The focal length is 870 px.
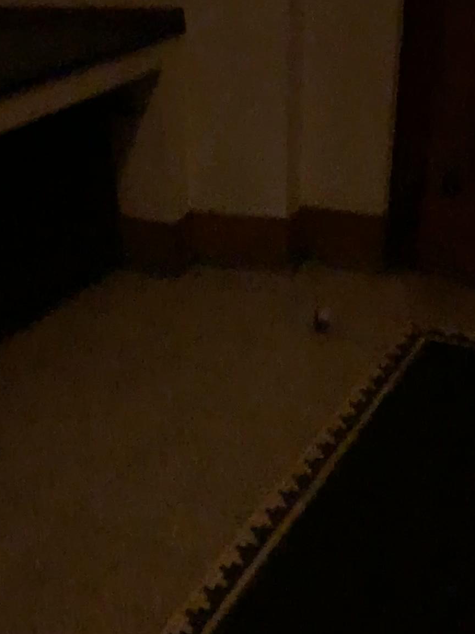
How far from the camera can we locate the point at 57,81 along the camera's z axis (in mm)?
2670

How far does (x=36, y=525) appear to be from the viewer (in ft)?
6.93

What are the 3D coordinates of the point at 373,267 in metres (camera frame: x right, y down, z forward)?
(0.52, -0.19, 3.41)

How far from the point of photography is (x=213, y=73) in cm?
324

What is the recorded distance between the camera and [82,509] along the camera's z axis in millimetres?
2171

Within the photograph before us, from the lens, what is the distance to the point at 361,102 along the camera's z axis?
3.25 metres

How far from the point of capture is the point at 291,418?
251cm

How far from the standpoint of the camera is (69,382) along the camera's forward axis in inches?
107

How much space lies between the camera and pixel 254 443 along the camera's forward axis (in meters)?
2.41

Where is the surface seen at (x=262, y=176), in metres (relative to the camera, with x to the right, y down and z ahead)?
(0.09, -0.53, 3.36)

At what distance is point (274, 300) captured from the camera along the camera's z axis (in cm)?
319
